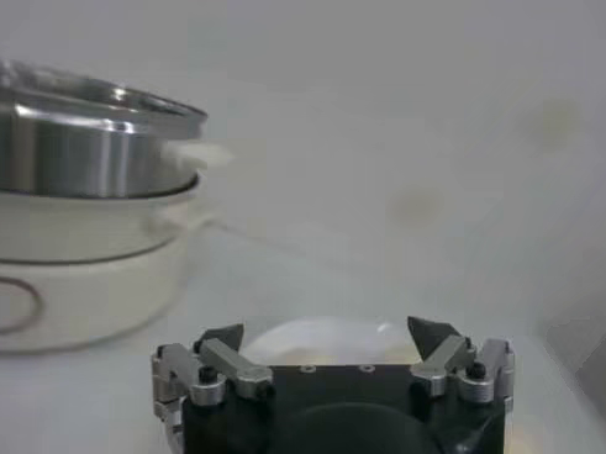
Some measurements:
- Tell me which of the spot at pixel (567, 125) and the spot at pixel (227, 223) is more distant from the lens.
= spot at pixel (227, 223)
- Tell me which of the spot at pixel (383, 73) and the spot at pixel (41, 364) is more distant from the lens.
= spot at pixel (383, 73)
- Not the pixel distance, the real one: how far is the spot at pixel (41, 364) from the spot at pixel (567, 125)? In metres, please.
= 0.706
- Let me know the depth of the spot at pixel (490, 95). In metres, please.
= 0.603
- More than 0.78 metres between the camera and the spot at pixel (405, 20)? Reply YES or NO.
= NO
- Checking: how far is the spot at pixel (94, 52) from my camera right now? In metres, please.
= 0.545
